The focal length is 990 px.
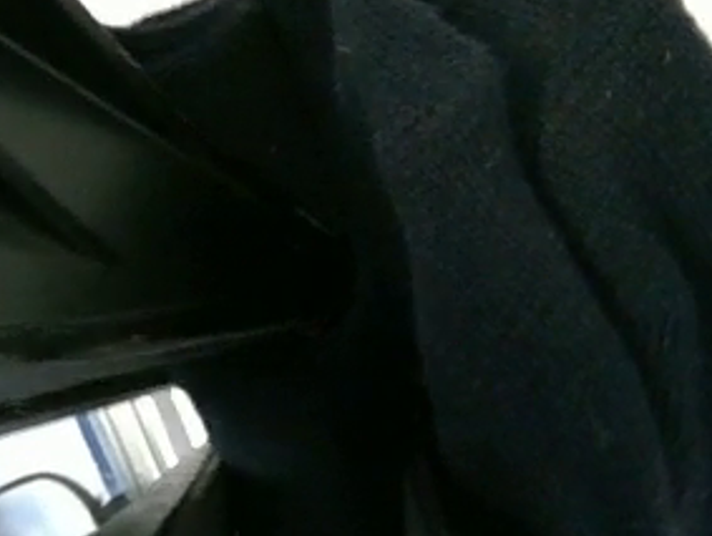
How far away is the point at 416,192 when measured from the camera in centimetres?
9.8

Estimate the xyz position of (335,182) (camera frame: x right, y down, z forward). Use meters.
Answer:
(-0.002, -0.010, 0.117)

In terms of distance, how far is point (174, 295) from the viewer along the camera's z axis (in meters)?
0.108

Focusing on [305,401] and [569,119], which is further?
[305,401]

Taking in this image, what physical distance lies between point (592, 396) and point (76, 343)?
0.051 meters

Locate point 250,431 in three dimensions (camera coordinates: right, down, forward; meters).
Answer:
(-0.014, 0.021, 0.126)

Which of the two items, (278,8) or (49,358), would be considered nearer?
(49,358)

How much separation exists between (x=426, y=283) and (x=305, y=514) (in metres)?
0.044

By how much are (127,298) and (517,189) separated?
4.2 centimetres

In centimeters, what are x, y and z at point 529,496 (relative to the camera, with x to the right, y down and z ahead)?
(1.8, 2.4, 10.4)

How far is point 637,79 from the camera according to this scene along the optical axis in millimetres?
90

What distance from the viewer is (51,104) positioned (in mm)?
108

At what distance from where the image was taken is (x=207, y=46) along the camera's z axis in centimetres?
11.8

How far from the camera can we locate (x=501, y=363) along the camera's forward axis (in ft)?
0.327

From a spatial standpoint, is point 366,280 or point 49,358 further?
point 366,280

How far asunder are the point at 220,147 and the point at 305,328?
0.024 m

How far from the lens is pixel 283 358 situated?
0.122 m

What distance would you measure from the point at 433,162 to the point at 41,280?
0.040 metres

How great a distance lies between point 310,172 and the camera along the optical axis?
119 mm

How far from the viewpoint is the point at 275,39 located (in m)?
0.115
